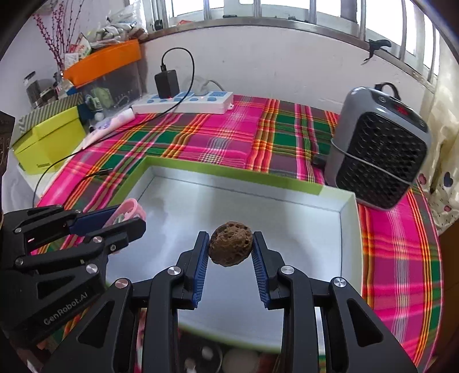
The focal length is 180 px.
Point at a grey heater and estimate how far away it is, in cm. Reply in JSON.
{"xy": [364, 143], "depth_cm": 12.6}
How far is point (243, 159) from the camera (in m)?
0.234
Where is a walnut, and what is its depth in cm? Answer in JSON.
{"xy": [230, 246], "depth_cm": 10.3}
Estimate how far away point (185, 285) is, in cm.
7.3
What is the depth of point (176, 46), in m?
0.375
